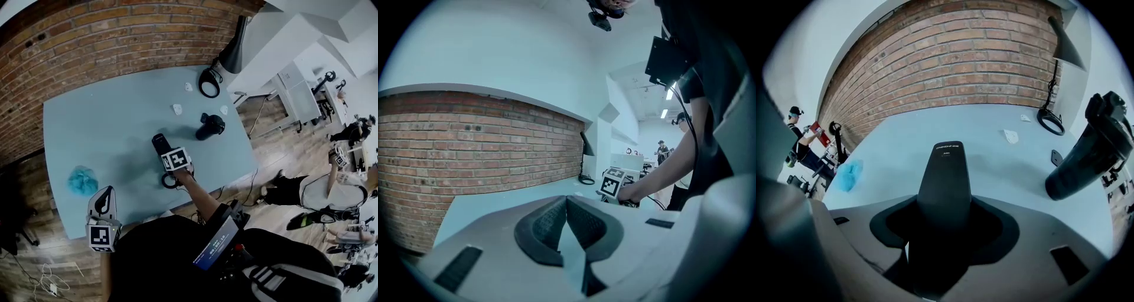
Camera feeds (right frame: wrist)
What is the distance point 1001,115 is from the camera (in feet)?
1.154

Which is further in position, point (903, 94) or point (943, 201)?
point (903, 94)

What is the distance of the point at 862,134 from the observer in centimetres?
99.8

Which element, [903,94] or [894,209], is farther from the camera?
[903,94]

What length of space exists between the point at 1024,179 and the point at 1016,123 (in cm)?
25.1

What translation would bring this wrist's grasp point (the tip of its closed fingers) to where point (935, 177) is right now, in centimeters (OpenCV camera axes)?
(-0.4, -2.1, 0.0)

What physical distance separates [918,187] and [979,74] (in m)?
0.568

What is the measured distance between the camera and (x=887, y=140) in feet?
1.301

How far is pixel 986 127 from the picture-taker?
0.312 m

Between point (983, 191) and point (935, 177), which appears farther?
point (983, 191)

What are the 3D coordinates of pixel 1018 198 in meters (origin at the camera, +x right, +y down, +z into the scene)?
(0.153, 0.098, 0.141)

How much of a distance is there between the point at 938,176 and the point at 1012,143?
261 millimetres

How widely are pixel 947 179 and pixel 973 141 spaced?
205 mm

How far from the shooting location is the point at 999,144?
0.248 m

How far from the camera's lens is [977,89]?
0.422m

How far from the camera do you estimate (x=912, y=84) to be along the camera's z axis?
46.8cm

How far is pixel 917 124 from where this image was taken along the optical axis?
0.429 metres

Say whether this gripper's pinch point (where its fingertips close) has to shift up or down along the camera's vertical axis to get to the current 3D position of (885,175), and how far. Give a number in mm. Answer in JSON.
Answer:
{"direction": "down", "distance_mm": 23}

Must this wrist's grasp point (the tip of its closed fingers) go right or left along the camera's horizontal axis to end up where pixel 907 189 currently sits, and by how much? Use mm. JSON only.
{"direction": "left", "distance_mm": 85}

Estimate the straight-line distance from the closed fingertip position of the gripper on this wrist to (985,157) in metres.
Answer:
0.172

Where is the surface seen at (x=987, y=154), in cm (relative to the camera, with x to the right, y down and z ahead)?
(12.1, 0.9, 23.3)

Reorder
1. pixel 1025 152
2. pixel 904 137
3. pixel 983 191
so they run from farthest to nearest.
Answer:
pixel 904 137
pixel 1025 152
pixel 983 191

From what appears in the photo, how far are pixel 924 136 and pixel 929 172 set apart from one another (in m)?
0.259

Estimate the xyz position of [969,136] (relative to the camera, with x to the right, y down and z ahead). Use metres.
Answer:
(0.085, -0.052, 0.299)

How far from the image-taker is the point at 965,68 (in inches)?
14.05

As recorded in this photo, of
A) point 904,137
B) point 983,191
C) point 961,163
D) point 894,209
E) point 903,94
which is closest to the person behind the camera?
point 894,209

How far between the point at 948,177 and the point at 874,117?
100.0 centimetres
